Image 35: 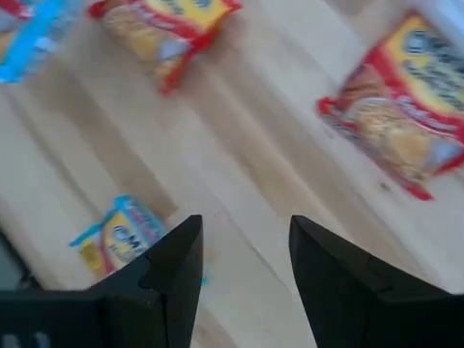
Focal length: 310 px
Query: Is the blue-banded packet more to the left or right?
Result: left
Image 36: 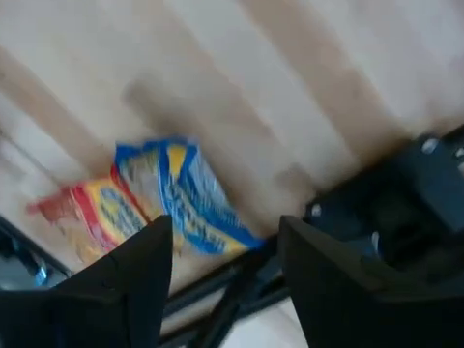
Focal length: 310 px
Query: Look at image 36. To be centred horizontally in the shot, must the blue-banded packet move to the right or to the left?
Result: right
